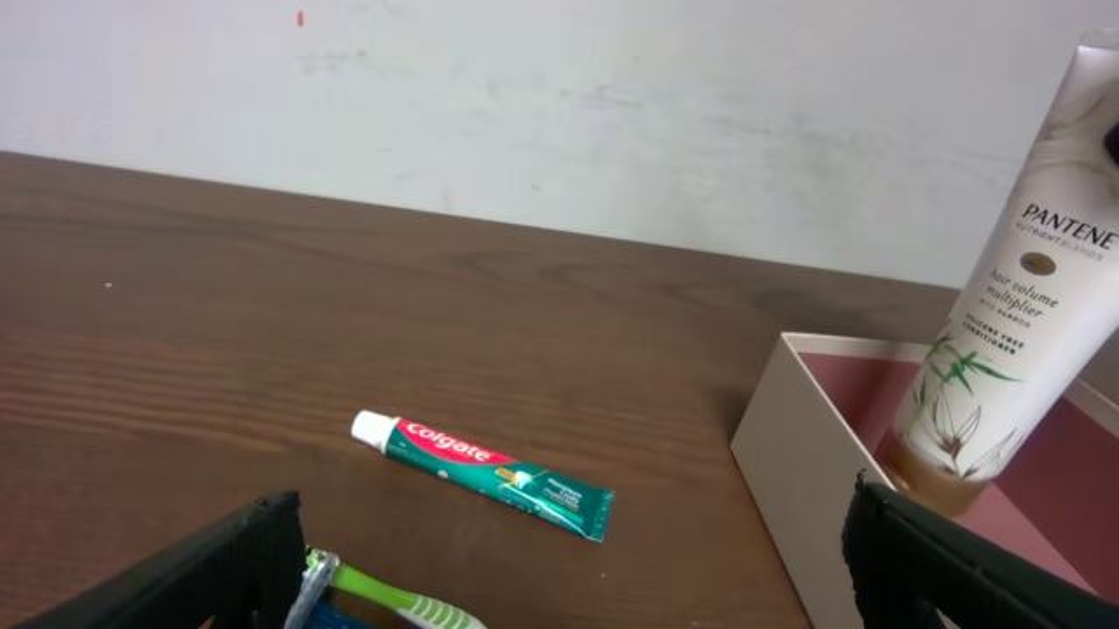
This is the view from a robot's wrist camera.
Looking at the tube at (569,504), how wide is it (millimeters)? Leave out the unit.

22

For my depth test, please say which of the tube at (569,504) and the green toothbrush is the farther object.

tube

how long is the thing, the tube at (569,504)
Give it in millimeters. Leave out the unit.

146

